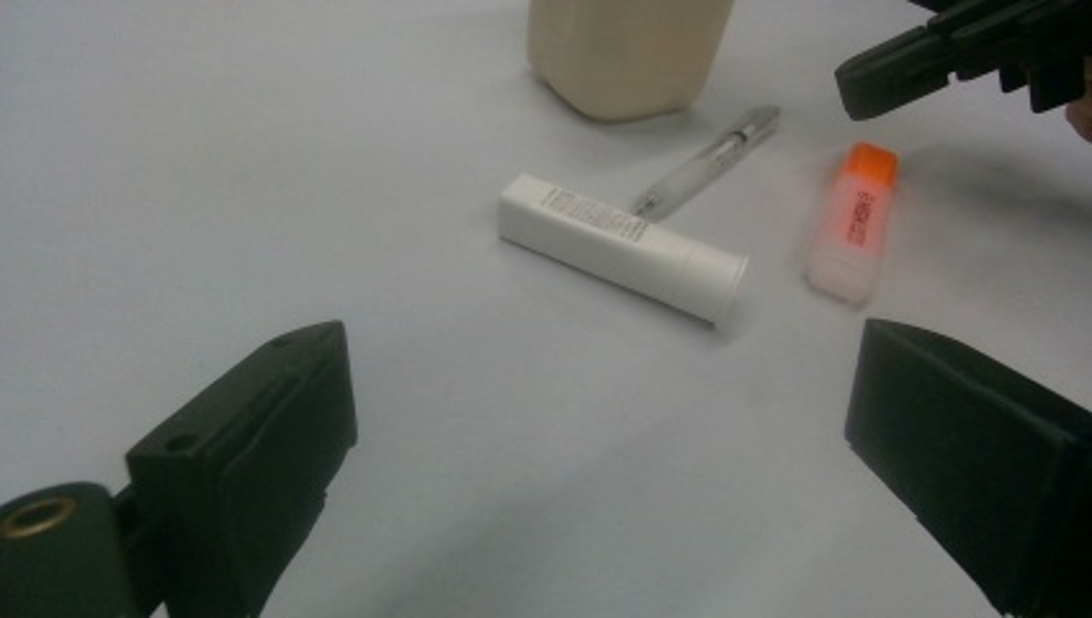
A grasp on the white tube near 578,230 requires a jaw opening of about 2.3cm.
Of the pen near 691,176 and the highlighter near 848,251, the one nearer the lens is the highlighter.
Measured from the camera, the white tube near 578,230 is 19.4cm away.
Physically, the white tube near 578,230 is about 8.6cm in length.
